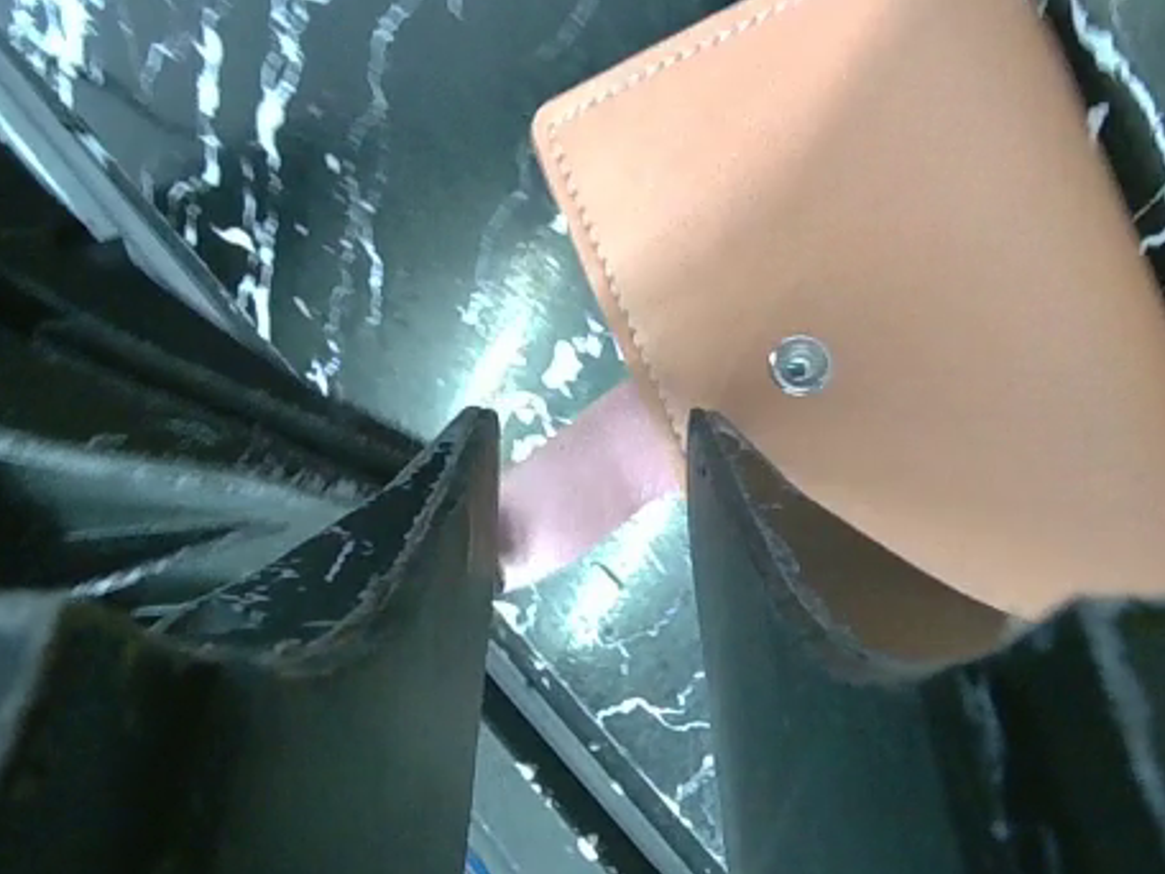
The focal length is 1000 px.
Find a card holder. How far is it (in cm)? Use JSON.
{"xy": [849, 226], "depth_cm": 14.5}
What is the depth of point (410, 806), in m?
0.084
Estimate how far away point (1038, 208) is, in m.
0.140
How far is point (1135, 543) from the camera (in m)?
0.143
